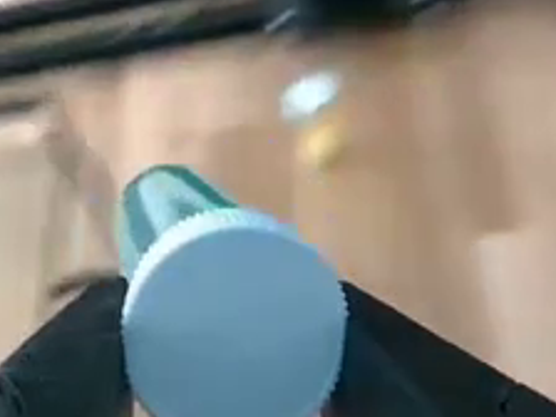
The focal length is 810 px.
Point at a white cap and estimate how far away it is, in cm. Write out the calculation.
Position in the image: (234, 323)
Opposite edges: (125, 330), (343, 330)
Size in the image = 343 - 125 = 218 px
Physical size ≈ 2.5 cm
Distance = focal length × physical size / size in the image = 810 × 2.5 / 218 = 9.3 cm
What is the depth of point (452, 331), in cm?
44.8
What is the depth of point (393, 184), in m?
0.513
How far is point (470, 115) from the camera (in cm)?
52.7
